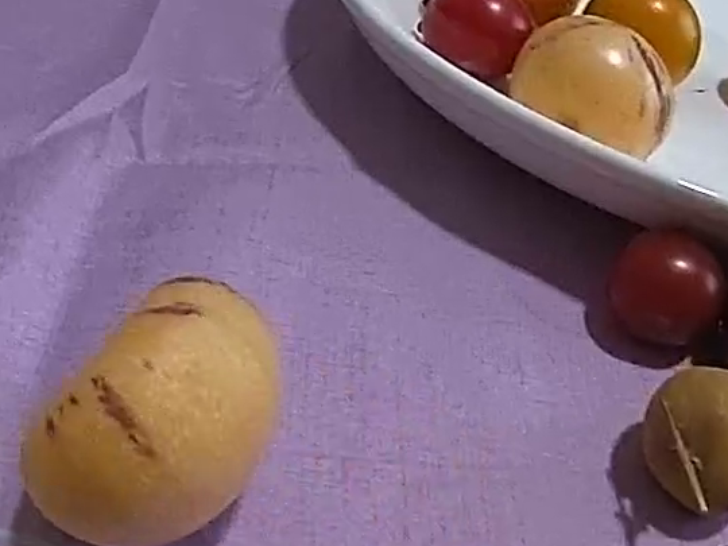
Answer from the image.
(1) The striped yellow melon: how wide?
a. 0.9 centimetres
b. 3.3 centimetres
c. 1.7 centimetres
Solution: b
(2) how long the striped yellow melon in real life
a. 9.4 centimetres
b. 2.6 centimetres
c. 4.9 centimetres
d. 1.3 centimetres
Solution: c
